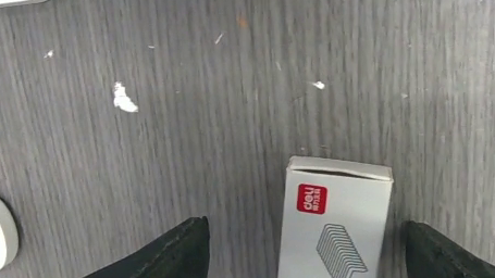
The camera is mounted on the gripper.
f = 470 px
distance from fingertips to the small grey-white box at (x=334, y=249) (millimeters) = 14
